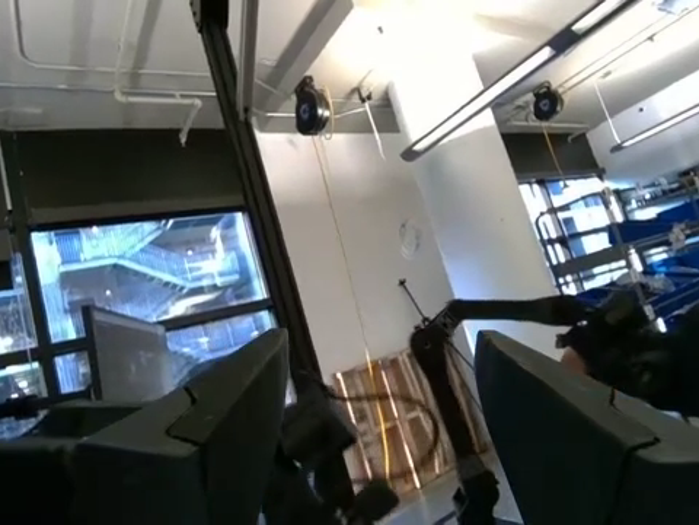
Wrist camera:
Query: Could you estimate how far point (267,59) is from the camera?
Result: 321.2cm
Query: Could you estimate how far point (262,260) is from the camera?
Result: 71.2cm
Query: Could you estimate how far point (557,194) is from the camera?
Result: 501.2cm
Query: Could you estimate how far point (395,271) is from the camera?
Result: 370.6cm
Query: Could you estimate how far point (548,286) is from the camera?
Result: 331.3cm
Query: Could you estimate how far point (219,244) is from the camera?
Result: 355.2cm
